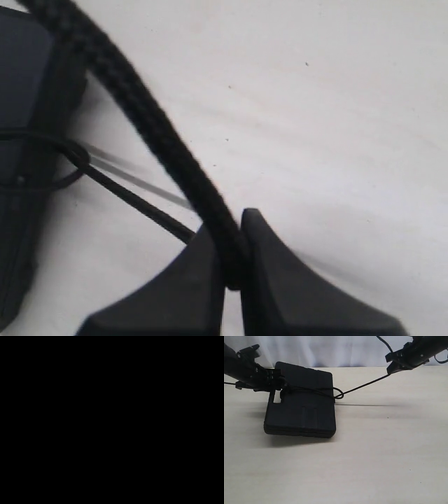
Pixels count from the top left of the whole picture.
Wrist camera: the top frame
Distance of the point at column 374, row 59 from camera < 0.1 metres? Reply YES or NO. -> NO
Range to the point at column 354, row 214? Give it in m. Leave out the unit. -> 0.256
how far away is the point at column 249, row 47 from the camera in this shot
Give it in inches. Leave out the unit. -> 12.2
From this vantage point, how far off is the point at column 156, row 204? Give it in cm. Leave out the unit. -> 29.9
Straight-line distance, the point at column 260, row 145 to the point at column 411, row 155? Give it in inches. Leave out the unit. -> 4.4
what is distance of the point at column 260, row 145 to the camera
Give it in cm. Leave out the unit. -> 28.7
